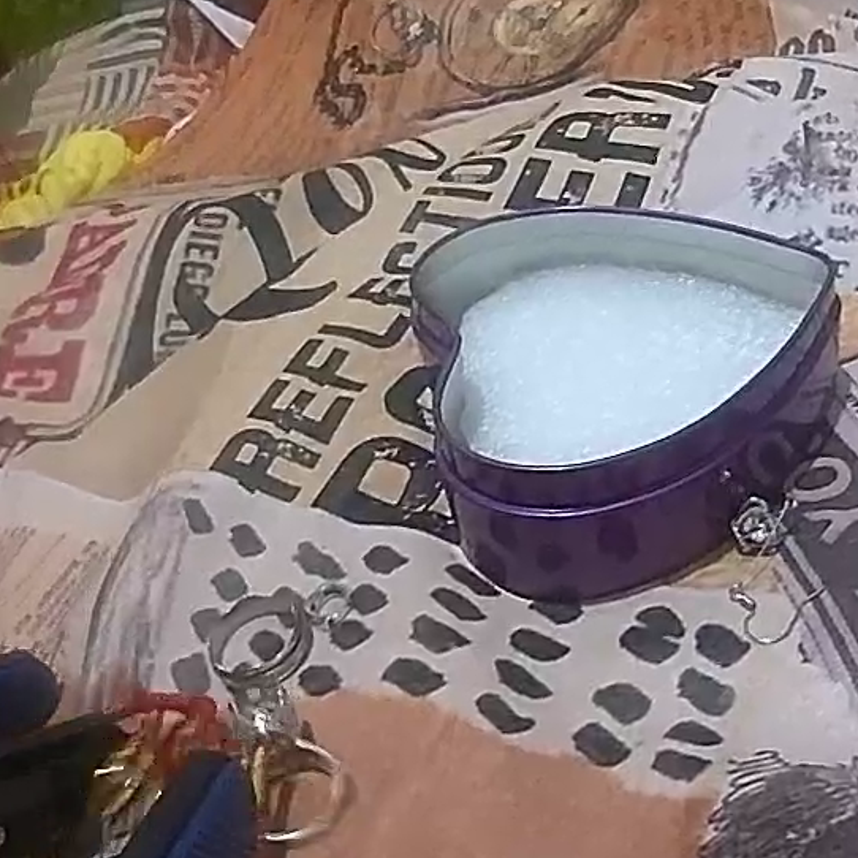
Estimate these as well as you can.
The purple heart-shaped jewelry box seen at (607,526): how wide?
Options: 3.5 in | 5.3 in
3.5 in
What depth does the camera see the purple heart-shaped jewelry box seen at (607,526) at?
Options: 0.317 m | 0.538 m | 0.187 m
0.187 m
